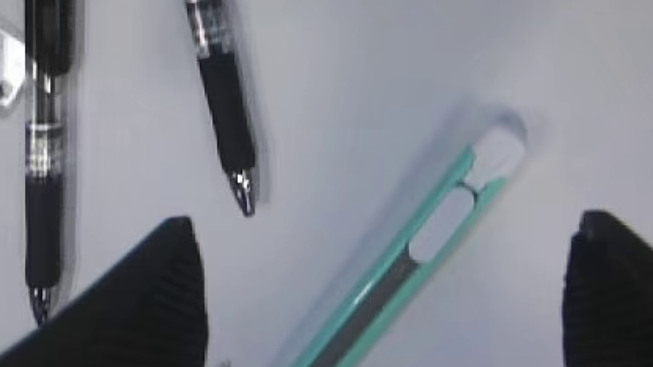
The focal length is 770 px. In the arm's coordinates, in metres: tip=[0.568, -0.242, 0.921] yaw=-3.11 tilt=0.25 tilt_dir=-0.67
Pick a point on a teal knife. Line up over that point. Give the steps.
Teal knife: pixel (408, 278)
Spot straight below the gripper: (450, 49)
Gap right in the image ≈ -0.010 m
Gap up in the image ≈ -0.073 m
Image right, in the arm's axes = (cos(yaw), sin(yaw)) = (cos(-3.11), sin(-3.11)) = (-1.000, -0.032)
Image up, in the arm's axes = (-sin(yaw), cos(yaw)) = (0.032, -1.000)
Move = gap right × image right + gap up × image up = -0.010 × (-1.000, -0.032) + (-0.073) × (0.032, -1.000) = (0.008, 0.073) m
Target = tip + move = (0.568, -0.242) + (0.008, 0.073) = (0.576, -0.169) m
Length of the move = √(0.008² + 0.073²) = 0.073 m
Lined up already (within 0.02 m)? 0.073 ≥ 0.02, so no
